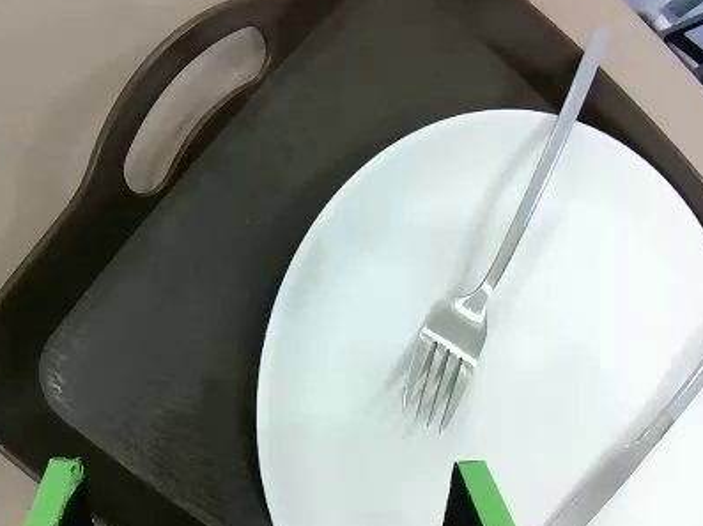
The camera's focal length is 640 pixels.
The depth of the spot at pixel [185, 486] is 0.224 metres.
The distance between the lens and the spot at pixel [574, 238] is 0.278 metres.
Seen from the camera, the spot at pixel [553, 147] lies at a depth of 0.268 metres.
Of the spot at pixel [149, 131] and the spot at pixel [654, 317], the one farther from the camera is the spot at pixel [654, 317].
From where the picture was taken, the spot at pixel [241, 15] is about 0.238 metres away.
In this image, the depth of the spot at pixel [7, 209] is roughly 0.225 metres.
